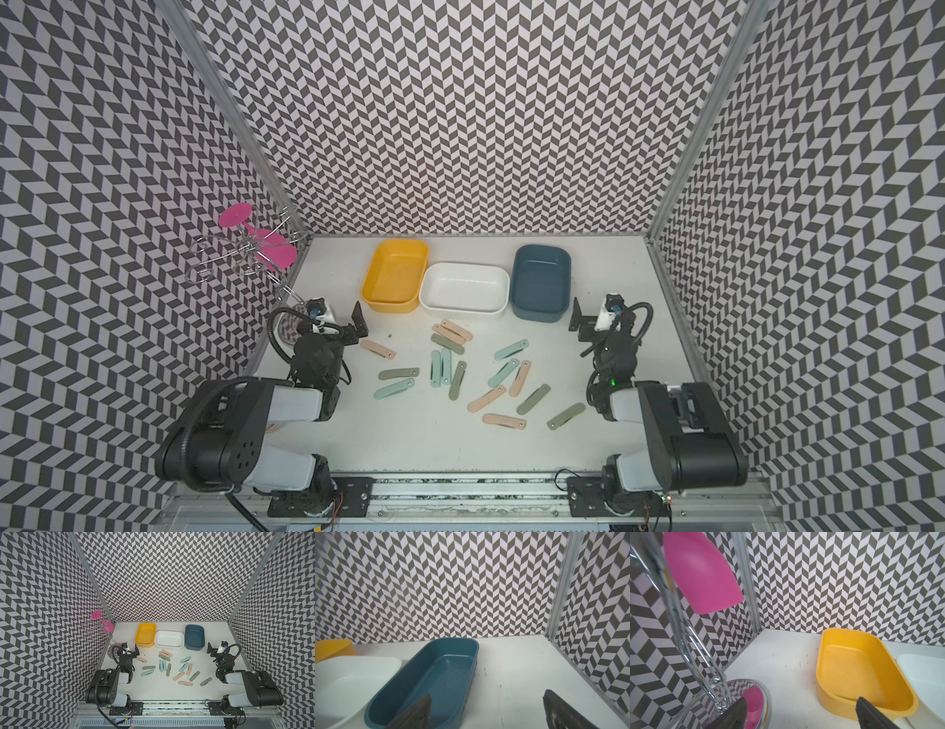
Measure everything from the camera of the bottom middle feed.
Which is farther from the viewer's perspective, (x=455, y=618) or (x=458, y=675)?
(x=455, y=618)

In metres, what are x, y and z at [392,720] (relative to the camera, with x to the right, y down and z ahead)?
(-0.154, 0.160, 0.212)

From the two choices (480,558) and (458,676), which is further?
(480,558)

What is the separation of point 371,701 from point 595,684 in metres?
0.538

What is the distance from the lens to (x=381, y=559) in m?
0.400

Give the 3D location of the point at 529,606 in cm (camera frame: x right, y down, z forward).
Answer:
(24.0, -9.2, 45.9)

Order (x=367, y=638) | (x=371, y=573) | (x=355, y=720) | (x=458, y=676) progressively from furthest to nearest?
(x=367, y=638), (x=371, y=573), (x=458, y=676), (x=355, y=720)

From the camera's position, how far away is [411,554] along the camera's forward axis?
39.3cm

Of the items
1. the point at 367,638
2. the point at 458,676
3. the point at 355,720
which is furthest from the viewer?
the point at 367,638

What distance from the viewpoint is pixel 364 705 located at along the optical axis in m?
0.185

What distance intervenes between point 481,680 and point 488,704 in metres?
0.059

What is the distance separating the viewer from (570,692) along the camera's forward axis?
241 mm

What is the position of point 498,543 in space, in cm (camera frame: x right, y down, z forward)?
(9.0, -27.3, 37.6)

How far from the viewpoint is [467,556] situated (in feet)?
1.294

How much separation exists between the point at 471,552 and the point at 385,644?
48.3 cm

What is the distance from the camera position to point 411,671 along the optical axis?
26.9cm

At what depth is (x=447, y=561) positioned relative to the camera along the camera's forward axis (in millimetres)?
401

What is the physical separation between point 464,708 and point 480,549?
17.35 inches

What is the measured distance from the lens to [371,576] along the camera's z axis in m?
0.422

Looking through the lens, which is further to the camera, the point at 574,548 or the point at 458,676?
the point at 574,548

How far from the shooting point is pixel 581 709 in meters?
0.211

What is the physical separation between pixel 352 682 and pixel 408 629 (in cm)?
24.5

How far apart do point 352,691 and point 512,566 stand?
1.895 feet
